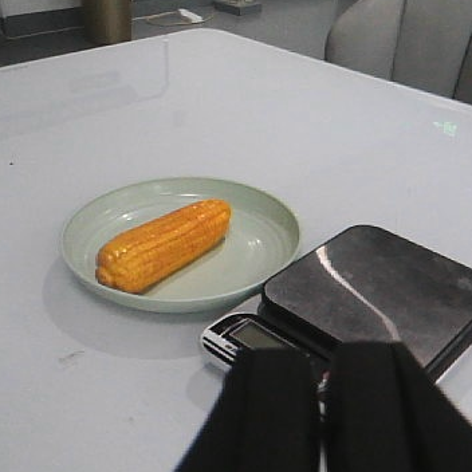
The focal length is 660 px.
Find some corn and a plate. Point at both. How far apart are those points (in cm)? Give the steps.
Corn: pixel (153, 250), depth ≈ 50.5 cm
Plate: pixel (263, 236), depth ≈ 59.0 cm
Offset in the image plane ≈ 7.9 cm
Depth offset = 59.0 - 50.5 = 8.5 cm
Total distance = sqrt(offset in the image plane^2 + depth offset^2) = sqrt(7.9^2 + 8.5^2) = 11.6 cm
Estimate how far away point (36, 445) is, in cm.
39.2
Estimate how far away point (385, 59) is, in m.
1.28
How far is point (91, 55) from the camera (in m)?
1.04
